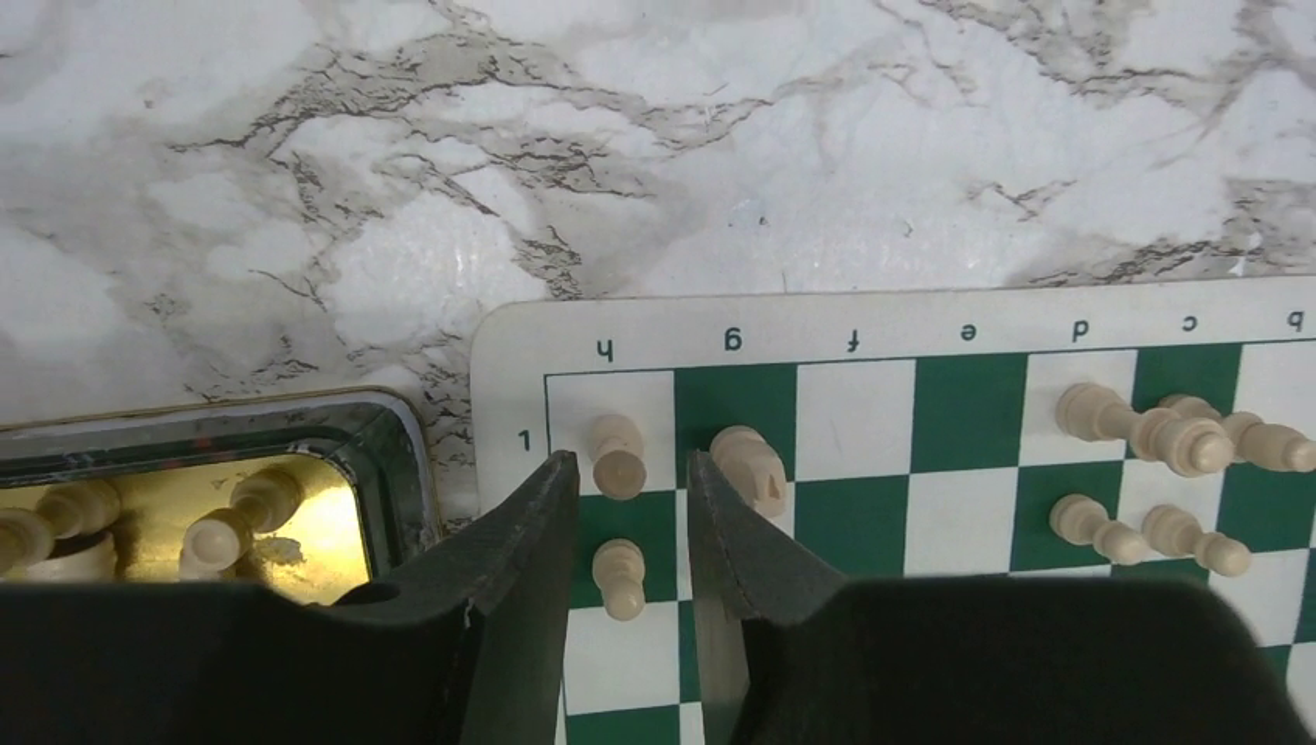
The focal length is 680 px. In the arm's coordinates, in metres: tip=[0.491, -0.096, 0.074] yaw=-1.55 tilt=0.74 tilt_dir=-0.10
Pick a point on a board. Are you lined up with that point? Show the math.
Board: pixel (897, 387)
Spot straight below the gripper: (622, 430)
Gap right in the image ≈ 0.085 m
Gap up in the image ≈ 0.009 m
Image right, in the arm's axes = (cos(yaw), sin(yaw)) = (cos(-1.55), sin(-1.55)) = (0.021, -1.000)
Image up, in the arm's axes = (-sin(yaw), cos(yaw)) = (1.000, 0.021)
Move = gap right × image right + gap up × image up = 0.085 × (0.021, -1.000) + 0.009 × (1.000, 0.021) = (0.011, -0.085) m
Goal = tip + move = (0.491, -0.096) + (0.011, -0.085) = (0.502, -0.181) m
Length of the move = √(0.011² + (-0.085)²) = 0.086 m
Lined up (within 0.02 m)? 0.086 ≥ 0.02, so no
